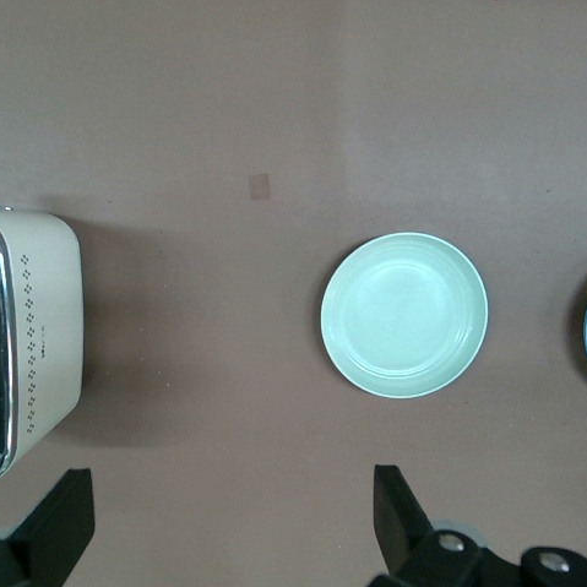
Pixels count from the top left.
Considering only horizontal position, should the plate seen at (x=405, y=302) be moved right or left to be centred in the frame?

left

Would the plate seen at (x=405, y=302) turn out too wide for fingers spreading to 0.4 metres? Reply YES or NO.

NO

